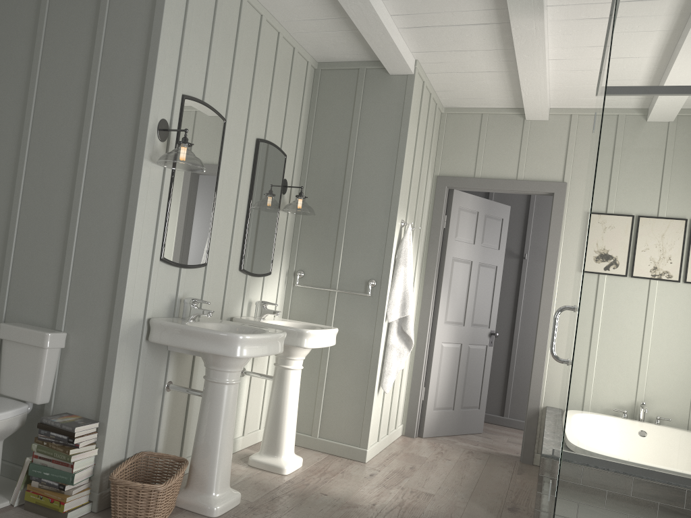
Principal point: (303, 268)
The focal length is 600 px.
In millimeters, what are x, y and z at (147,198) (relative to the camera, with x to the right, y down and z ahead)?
(-740, -330, 2825)

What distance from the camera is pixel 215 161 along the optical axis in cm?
329

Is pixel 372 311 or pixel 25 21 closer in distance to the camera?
pixel 25 21

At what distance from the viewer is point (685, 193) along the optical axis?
1.84 m

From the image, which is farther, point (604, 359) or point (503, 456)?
point (503, 456)

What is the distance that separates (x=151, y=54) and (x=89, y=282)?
1.11m

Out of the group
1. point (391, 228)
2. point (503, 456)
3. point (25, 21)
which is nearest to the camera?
point (25, 21)

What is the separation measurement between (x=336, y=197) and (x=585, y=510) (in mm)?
2789

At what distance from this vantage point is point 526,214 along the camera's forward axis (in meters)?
5.97

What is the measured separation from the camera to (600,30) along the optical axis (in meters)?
3.34

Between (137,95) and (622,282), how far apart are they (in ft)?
7.19

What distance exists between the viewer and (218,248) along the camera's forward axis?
3453 millimetres

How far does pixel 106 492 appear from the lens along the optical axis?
9.08ft

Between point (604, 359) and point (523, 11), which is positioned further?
point (523, 11)

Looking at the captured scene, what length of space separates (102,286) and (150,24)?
4.12 feet

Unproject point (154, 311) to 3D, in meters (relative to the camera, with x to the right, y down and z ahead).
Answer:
(-0.74, 0.21, 2.97)

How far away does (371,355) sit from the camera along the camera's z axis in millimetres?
4098

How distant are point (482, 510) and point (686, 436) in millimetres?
1860

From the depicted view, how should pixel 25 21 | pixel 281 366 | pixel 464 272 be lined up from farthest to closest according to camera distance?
pixel 464 272 → pixel 281 366 → pixel 25 21

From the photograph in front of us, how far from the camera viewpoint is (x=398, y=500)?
3406 mm

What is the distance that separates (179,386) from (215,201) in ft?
3.38

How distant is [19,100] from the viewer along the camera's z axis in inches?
123

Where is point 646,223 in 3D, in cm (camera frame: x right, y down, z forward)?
(107, -14, 187)
